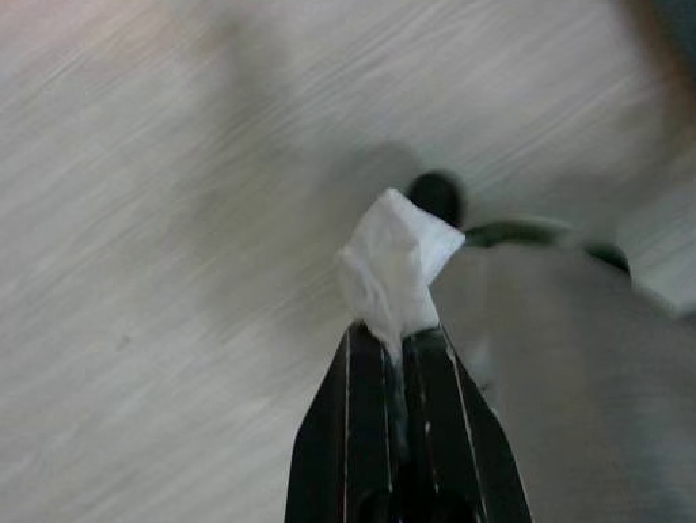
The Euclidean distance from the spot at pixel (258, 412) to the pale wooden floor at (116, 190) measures 0.294 metres.
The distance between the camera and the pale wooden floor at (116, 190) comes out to 0.587 metres.
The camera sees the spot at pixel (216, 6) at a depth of 0.556 metres.
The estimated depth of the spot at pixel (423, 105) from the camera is 0.564 metres.
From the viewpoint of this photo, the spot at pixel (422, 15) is 0.546 metres away.
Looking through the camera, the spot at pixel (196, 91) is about 0.564 metres away.
